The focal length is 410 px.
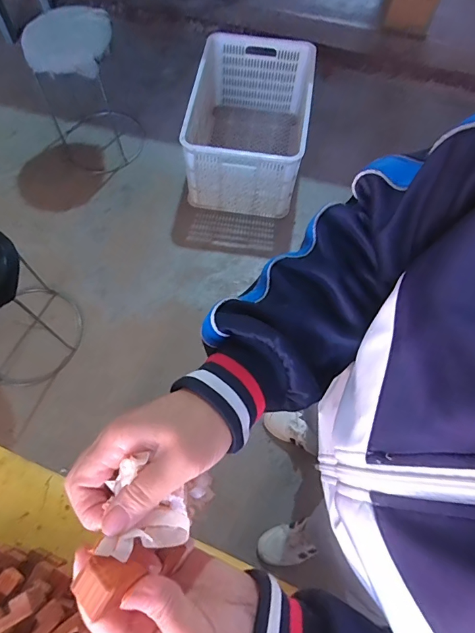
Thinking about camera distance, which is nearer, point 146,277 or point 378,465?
point 378,465

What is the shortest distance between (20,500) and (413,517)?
525mm

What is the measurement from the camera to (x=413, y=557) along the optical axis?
8.54 inches

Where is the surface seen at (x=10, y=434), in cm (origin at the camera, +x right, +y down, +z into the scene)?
(-66.0, 34.3, 117.5)

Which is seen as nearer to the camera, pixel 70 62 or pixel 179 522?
pixel 179 522

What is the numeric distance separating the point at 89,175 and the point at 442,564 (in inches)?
67.64

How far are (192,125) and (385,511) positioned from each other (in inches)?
54.41

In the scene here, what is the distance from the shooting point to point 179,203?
5.041 feet

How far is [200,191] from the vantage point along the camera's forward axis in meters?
1.494

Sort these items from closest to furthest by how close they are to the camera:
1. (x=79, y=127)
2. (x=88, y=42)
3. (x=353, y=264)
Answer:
(x=353, y=264) < (x=88, y=42) < (x=79, y=127)

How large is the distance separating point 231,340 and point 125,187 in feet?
5.063

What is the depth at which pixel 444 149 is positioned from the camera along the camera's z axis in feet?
0.892

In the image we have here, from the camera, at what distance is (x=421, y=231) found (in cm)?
27.8

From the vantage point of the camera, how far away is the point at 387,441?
249mm

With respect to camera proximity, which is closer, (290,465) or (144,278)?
(290,465)

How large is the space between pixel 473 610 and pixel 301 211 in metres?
1.448

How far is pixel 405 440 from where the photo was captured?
24.1 cm

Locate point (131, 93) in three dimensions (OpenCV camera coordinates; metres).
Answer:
(-0.434, -0.916, 1.654)

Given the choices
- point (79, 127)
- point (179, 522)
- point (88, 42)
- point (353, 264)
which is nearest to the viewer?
point (179, 522)

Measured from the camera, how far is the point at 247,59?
1.561m

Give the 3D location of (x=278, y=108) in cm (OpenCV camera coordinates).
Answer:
(17.1, -87.9, 173.3)

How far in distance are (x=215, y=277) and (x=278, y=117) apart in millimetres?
805

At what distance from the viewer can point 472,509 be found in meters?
0.210
